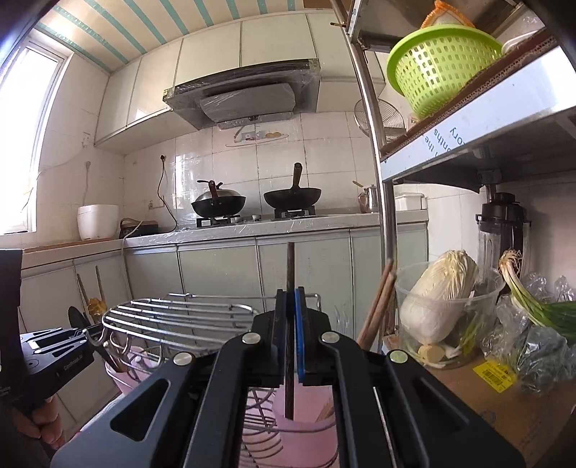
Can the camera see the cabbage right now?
yes
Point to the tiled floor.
can't see any tiled floor
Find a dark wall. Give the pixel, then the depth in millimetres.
not in the image
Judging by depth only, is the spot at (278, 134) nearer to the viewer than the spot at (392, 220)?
no
